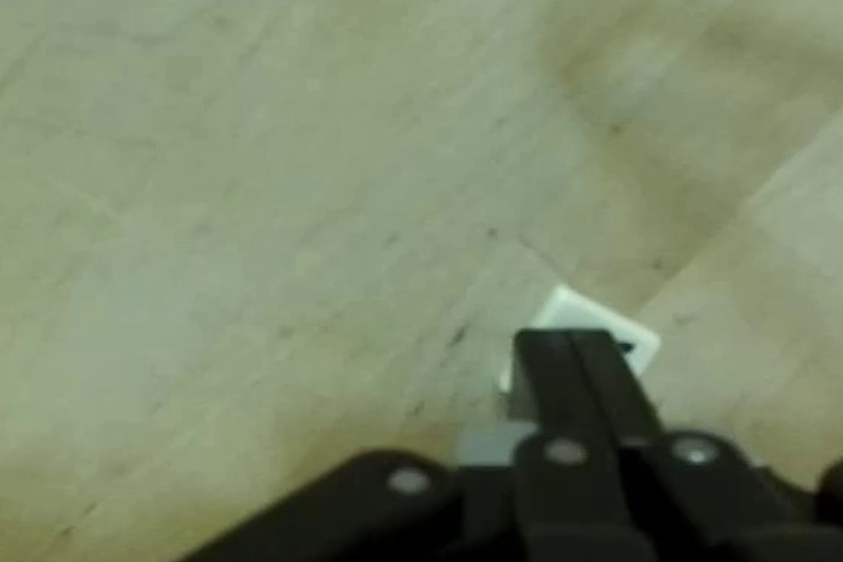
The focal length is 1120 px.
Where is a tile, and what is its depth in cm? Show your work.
Position in the image: (607, 321)
Endpoints: (543, 303), (655, 354)
Size in pixels = √((655 - 543)² + (354 - 303)²) = 123 px
True size ≈ 2.0 cm
Distance from the camera = focal length × true size / size in pixels = 1120 × 2.0 / 123 = 18.2 cm
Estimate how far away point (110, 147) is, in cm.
16.0
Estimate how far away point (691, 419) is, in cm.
18.0
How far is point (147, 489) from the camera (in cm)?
17.9
